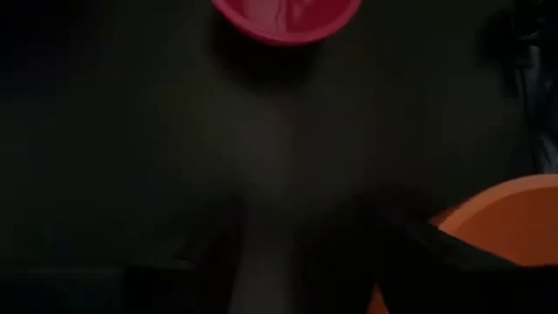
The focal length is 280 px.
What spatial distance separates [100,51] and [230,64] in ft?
0.32

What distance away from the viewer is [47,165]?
0.20 m

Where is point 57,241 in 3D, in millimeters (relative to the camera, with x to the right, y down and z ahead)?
(-152, 55, 190)

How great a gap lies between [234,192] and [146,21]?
0.15m

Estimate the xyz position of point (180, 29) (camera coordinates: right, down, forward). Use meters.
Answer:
(-0.083, -0.106, 0.229)

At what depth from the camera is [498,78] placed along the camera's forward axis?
28.7 cm

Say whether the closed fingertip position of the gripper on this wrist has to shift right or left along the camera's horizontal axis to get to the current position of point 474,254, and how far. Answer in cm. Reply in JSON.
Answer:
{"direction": "right", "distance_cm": 3.5}

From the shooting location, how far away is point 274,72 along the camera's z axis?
24.0 centimetres

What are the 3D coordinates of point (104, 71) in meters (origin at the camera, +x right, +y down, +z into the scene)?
(-0.134, -0.067, 0.212)

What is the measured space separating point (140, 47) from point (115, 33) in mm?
21

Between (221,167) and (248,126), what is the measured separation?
0.128 feet

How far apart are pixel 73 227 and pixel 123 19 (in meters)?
0.16

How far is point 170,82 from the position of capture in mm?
221

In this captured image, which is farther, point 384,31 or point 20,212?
point 384,31

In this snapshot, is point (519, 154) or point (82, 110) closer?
point (82, 110)

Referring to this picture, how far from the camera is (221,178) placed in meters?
0.22

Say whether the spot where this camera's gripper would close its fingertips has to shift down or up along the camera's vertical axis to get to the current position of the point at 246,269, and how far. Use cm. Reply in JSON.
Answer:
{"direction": "down", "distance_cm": 6.3}

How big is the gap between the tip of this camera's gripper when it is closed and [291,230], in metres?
0.12

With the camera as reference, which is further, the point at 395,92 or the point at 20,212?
the point at 395,92

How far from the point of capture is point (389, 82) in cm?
26.1

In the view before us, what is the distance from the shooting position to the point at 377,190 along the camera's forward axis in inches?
9.63

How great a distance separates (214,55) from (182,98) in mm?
45

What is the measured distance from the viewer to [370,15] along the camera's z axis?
267 mm

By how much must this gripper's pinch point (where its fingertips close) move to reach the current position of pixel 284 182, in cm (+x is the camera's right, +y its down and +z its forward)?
(-0.7, -0.1, 11.9)

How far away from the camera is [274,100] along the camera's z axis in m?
0.24
